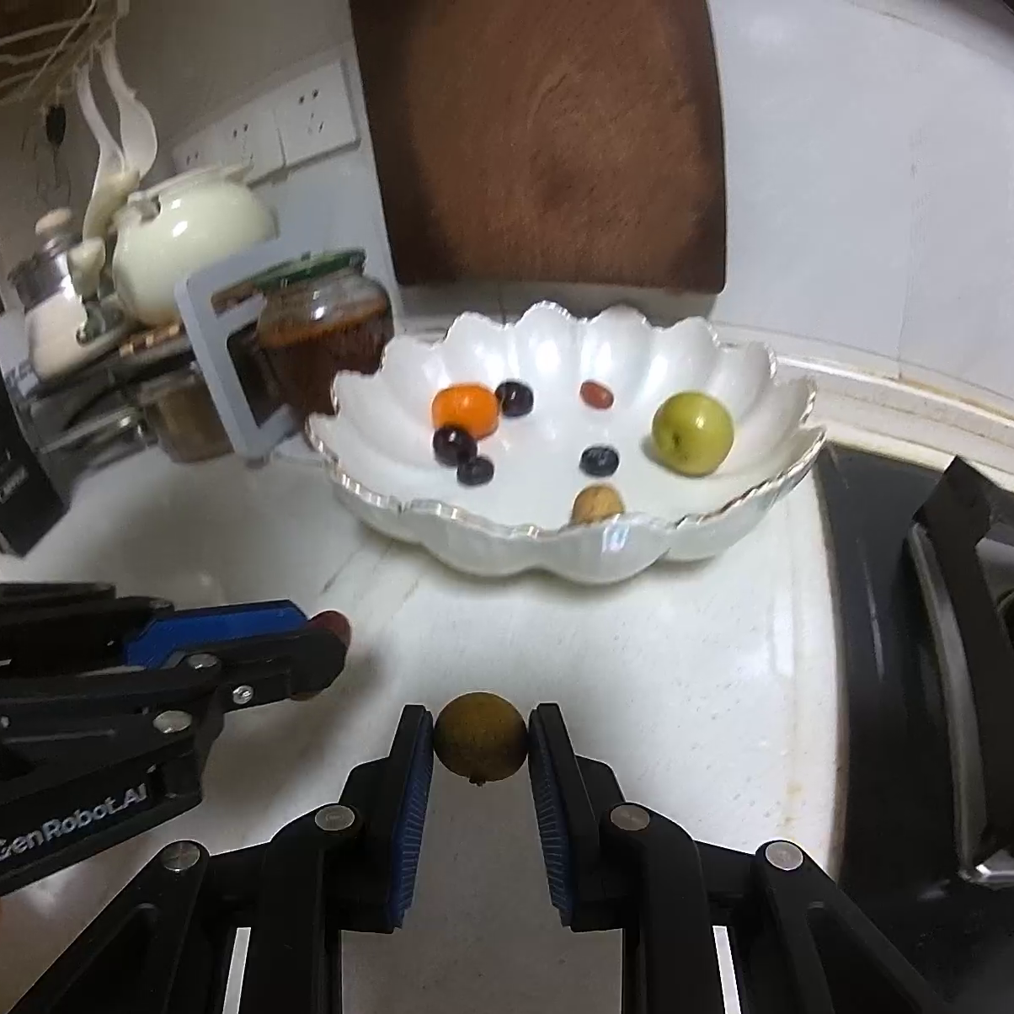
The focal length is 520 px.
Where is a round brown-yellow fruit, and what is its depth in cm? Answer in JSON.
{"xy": [480, 738], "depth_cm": 11.5}
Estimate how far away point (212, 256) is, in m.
0.324
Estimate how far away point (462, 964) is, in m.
0.132
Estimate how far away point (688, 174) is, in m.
0.244
